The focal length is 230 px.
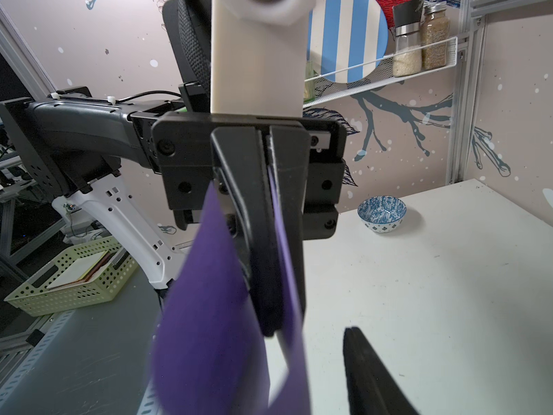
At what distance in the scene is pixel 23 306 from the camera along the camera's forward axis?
0.730 metres

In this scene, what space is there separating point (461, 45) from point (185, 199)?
0.753 meters

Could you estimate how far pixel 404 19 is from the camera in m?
0.465

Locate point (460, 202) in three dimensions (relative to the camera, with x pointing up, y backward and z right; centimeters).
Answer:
(1.3, -58.8, 50.1)

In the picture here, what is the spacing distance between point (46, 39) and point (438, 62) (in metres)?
0.871

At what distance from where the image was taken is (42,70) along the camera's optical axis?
1.938ft

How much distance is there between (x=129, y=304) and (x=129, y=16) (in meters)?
0.647

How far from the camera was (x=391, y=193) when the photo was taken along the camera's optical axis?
761mm

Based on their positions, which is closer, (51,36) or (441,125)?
(51,36)

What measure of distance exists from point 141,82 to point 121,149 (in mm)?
444

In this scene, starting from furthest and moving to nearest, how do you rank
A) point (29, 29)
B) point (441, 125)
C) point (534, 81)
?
point (441, 125)
point (29, 29)
point (534, 81)

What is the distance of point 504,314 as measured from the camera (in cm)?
35.5

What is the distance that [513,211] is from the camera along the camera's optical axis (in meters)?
0.512

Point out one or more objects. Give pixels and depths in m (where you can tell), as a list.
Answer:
- blue patterned bowl (382, 213): 0.622 m
- purple sheet (209, 323)

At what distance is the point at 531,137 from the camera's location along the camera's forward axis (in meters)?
0.469

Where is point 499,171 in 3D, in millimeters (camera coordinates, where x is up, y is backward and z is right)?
(91, -565, 595)

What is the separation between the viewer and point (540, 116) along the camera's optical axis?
0.440 metres
